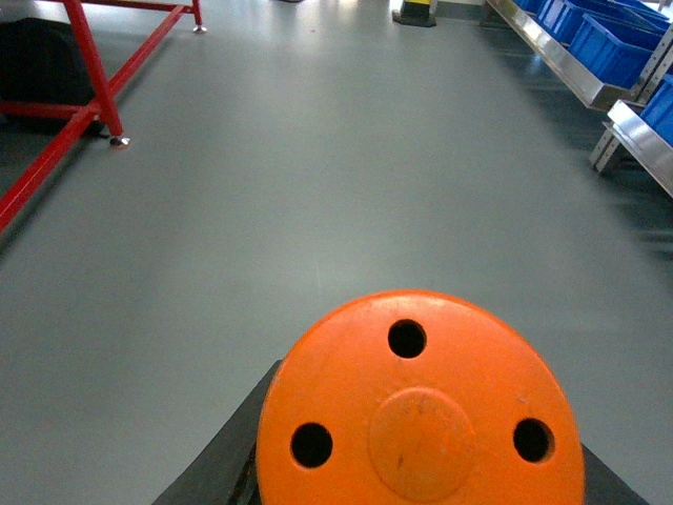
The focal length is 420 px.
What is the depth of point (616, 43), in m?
1.76
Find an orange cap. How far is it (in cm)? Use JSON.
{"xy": [410, 399], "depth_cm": 6.7}
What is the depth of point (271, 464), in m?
0.07
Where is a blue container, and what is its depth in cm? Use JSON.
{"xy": [657, 115], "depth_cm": 150.6}
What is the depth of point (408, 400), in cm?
6.7
